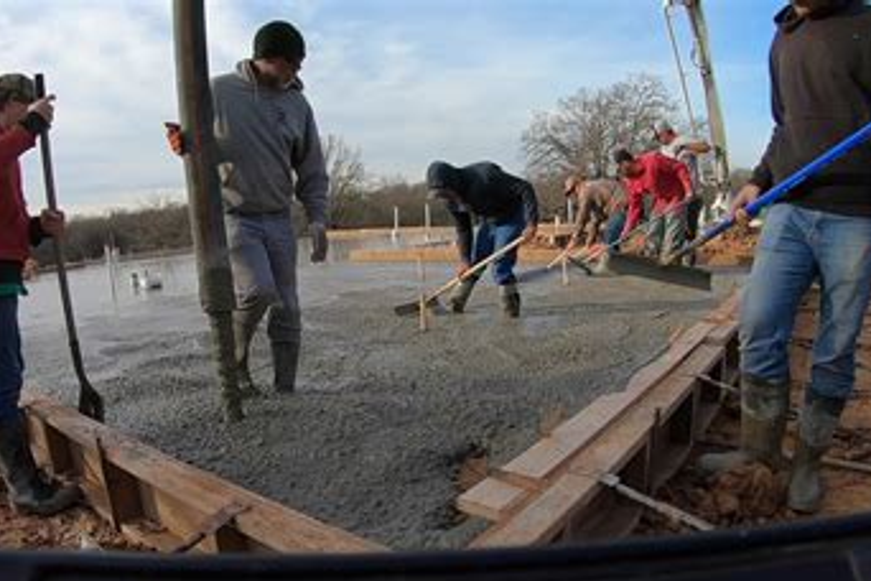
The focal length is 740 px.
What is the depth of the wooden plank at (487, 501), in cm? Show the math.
Edges: (457, 498), (525, 498)
Physical size ≈ 19.5 cm
Apparent size = 525 - 457 = 68 px
Distance = focal length * physical size / apparent size = 740 * 19.5 / 68 = 212.2 cm
